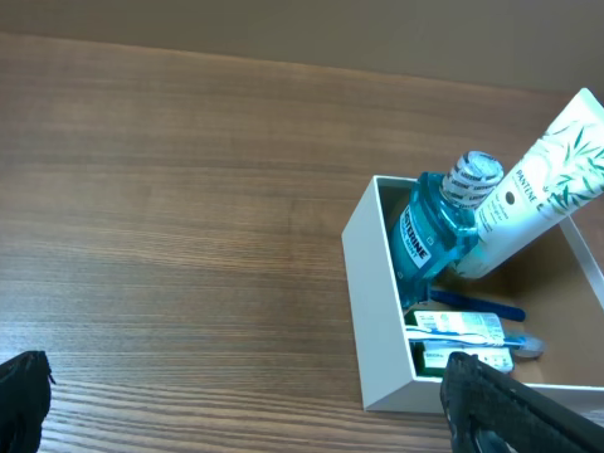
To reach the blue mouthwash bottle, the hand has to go right.
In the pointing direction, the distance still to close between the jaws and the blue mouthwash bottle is 22.1 centimetres.
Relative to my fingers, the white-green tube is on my right.
